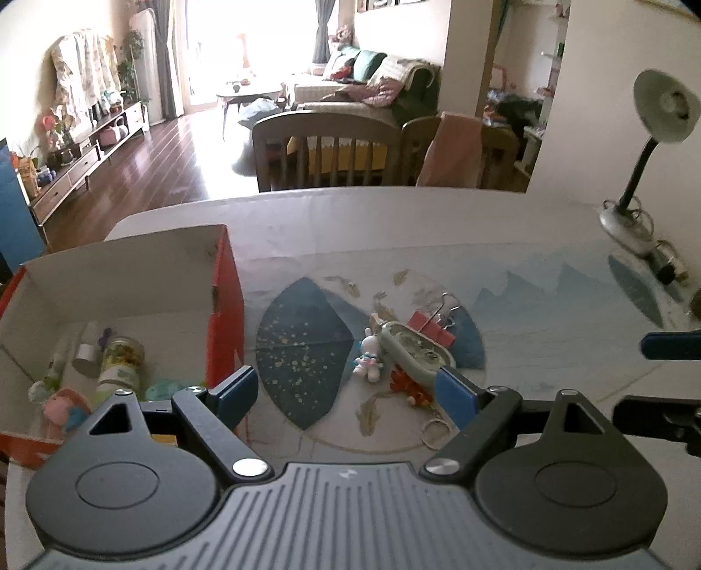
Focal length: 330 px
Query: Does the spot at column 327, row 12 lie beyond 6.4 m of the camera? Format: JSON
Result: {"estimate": false}
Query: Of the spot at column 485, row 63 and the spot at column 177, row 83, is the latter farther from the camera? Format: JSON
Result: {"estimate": true}
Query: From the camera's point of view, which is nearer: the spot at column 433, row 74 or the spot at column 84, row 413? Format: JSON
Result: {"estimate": "spot at column 84, row 413"}
